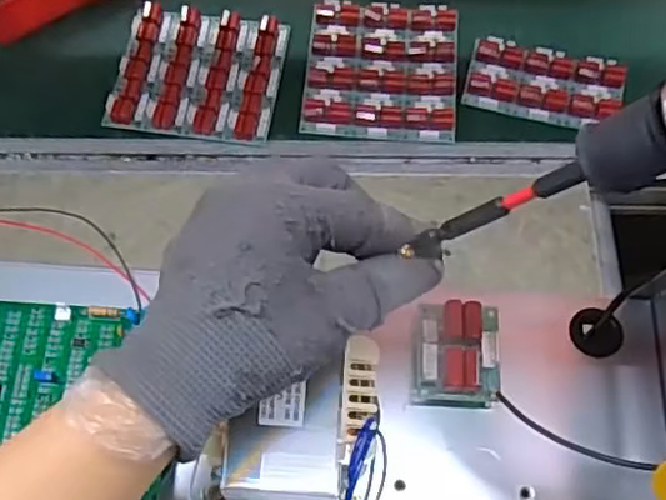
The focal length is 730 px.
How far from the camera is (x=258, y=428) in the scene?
1.059ft

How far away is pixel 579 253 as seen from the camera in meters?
0.74

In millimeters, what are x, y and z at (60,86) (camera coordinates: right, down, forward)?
(-305, -182, 807)

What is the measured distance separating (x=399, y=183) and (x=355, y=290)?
53.3cm

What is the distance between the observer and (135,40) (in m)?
0.82

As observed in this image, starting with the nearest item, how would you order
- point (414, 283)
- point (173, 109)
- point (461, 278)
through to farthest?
point (414, 283) → point (461, 278) → point (173, 109)

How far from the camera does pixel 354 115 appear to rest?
0.79 m

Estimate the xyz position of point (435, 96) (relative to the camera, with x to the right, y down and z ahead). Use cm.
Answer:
(11.0, -16.5, 80.2)

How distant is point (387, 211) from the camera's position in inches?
11.28

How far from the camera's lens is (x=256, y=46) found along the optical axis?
82.5cm

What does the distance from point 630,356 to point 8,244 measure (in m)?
0.60

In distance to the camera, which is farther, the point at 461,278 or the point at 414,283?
the point at 461,278

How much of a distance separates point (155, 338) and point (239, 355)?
3.0cm

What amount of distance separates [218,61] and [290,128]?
0.12 m

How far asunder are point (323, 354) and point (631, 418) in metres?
0.26

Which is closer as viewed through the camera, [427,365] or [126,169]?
[427,365]

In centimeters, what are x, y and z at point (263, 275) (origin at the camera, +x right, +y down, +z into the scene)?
(-2.4, 0.9, 24.8)

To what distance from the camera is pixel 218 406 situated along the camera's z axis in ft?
0.81

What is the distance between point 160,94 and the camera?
0.80 metres

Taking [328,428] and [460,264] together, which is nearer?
[328,428]

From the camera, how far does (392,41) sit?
2.733 feet

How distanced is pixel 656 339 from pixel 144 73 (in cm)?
59.7

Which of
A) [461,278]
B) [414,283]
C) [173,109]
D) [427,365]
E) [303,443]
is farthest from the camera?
[173,109]
